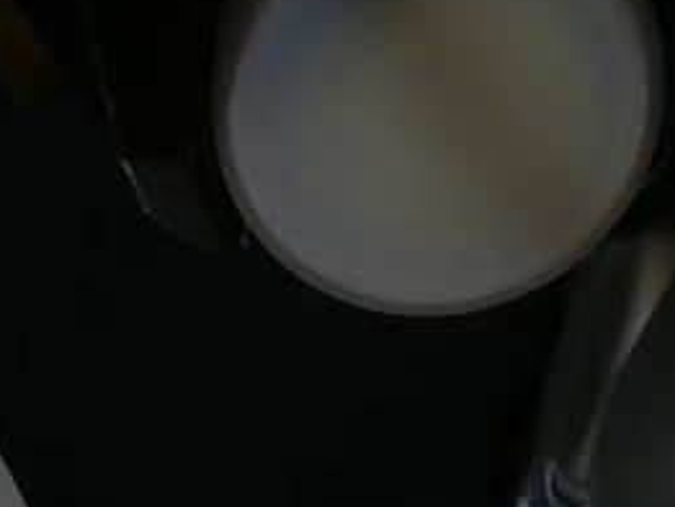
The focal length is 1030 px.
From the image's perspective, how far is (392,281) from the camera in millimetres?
92

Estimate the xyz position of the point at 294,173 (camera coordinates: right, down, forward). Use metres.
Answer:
(-0.004, -0.007, 0.086)

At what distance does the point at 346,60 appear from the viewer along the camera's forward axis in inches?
3.23

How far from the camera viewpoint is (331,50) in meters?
0.082

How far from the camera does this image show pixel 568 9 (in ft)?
0.261

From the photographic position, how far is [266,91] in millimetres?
83

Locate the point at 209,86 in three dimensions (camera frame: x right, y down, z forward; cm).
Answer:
(-1.0, -1.3, 8.3)

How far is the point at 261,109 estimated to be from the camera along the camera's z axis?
84 mm

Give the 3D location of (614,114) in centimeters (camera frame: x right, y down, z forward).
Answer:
(2.2, -1.1, 8.3)

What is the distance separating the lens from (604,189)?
86 millimetres

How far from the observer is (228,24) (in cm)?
8.1

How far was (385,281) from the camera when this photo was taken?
0.092 metres
